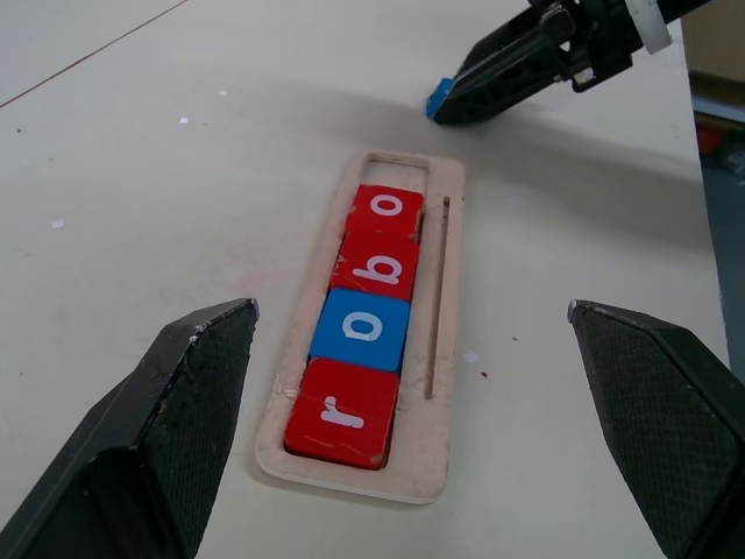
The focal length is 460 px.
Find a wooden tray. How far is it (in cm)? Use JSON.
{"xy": [412, 476], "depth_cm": 13.2}
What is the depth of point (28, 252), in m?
0.180
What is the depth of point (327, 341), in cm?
15.9
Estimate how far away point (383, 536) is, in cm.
12.6
